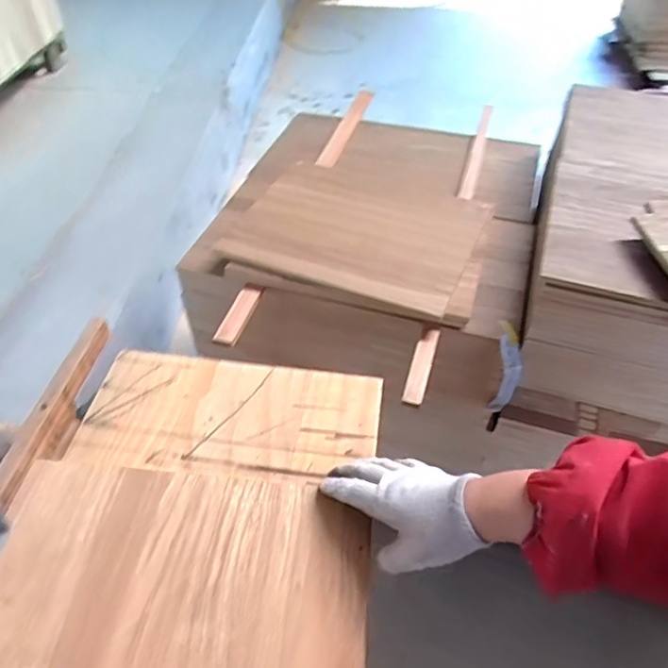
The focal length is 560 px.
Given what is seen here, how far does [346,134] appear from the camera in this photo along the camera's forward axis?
4.147ft

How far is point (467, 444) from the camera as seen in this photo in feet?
3.80

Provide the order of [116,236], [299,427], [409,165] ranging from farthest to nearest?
[116,236] > [409,165] > [299,427]

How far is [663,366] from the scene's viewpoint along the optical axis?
33.17 inches

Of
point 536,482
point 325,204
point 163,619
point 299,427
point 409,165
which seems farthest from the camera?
point 409,165

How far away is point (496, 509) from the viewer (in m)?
0.42

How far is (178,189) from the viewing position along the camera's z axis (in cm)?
186.9

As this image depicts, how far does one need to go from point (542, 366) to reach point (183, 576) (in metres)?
0.66

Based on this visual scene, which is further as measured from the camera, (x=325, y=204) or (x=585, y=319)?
(x=325, y=204)

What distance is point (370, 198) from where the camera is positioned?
1084 millimetres

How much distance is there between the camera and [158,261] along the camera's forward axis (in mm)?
1705

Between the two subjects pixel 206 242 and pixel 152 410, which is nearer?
pixel 152 410

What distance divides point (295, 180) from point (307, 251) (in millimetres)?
244

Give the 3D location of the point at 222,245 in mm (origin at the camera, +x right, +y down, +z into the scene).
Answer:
(-201, -159, 1004)

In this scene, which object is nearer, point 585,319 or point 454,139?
point 585,319

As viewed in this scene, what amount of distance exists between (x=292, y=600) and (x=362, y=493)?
0.10m

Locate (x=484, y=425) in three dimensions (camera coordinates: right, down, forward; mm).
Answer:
(292, 179, 1086)

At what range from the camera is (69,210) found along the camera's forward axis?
1.75m

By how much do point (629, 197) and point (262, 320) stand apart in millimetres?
673

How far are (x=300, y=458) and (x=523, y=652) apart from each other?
0.83 metres

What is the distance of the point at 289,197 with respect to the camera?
109.7 centimetres

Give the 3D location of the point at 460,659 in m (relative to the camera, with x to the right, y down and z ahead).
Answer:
(0.252, 0.648, 1.111)

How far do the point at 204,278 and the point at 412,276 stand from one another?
382 mm
